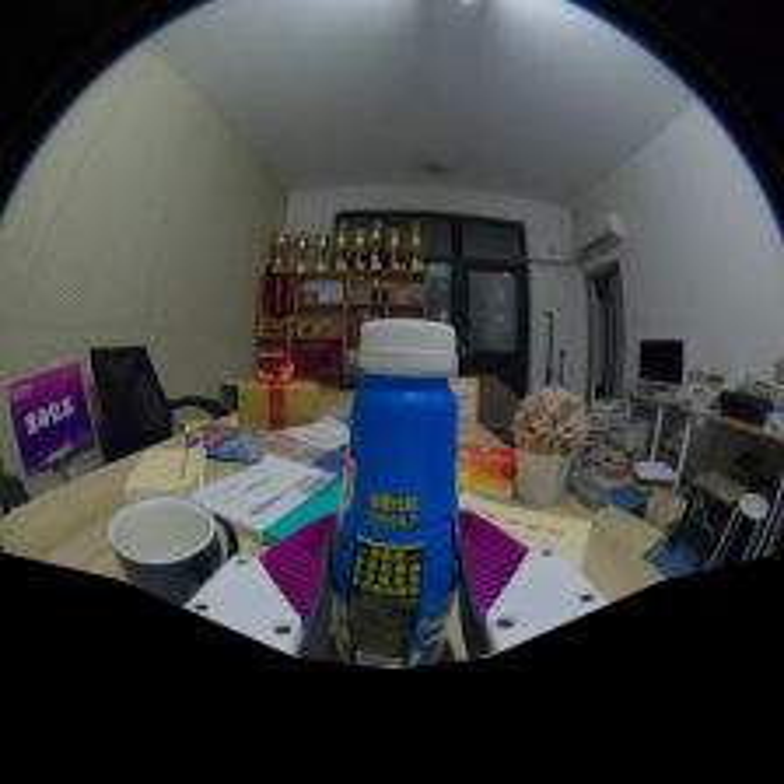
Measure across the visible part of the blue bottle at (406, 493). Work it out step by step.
Physical size ~ 3.6 cm
Edge pixels: (347, 491), (455, 495)
Apparent size = sqrt((455 - 347)**2 + (495 - 491)**2) = 108 px
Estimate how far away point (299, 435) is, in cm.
66.6
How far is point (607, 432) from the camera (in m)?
1.742
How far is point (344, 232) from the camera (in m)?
3.248
